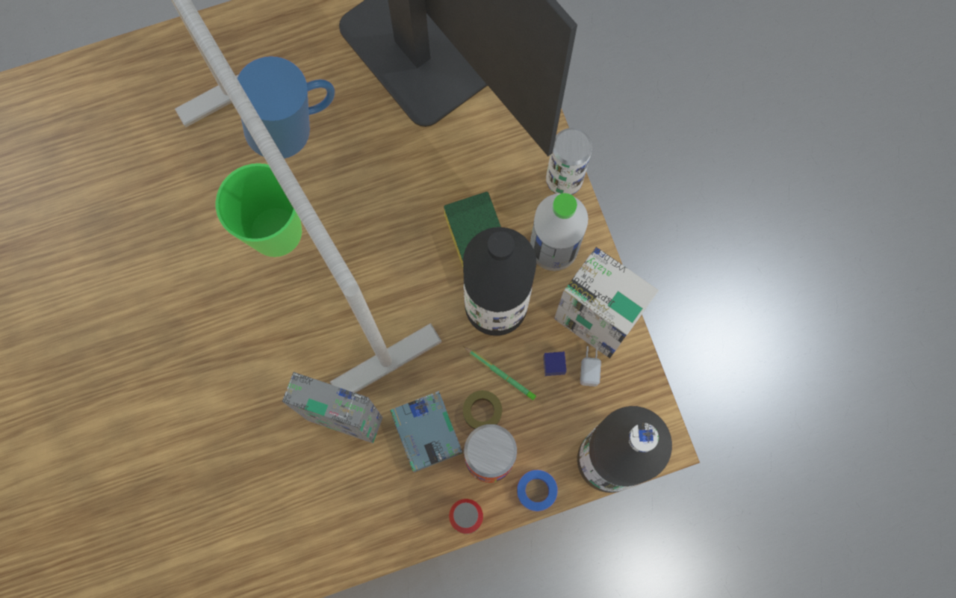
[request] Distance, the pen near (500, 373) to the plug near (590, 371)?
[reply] 0.12 m
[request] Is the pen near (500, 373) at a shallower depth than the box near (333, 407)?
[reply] No
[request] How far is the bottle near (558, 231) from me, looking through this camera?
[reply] 1.36 m
